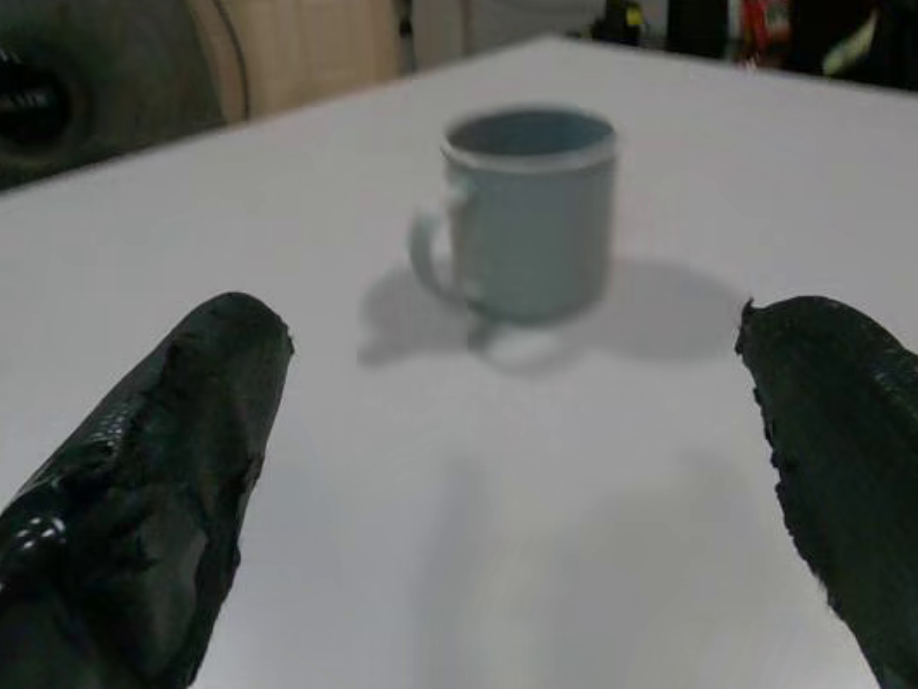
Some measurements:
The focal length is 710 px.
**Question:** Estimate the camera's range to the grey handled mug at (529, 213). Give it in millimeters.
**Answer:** Roughly 303 mm from the viewpoint.

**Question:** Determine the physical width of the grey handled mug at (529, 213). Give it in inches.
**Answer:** Best guess: 3.2 in.

